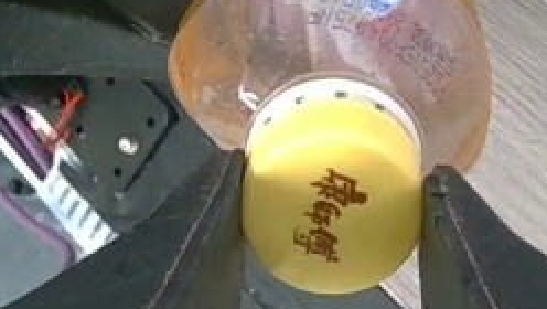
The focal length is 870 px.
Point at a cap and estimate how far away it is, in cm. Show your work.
Location: (331, 193)
Endpoints: (333, 80), (333, 292)
Apparent span = 292 - 80 = 212 px
Physical span ~ 3.4 cm
Depth = focal length * physical span / apparent span = 870 * 3.4 / 212 = 14.0 cm
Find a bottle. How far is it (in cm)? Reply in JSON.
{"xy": [331, 60], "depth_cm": 15.9}
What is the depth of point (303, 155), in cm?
12.9
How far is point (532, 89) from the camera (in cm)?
43.0
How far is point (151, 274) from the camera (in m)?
0.092
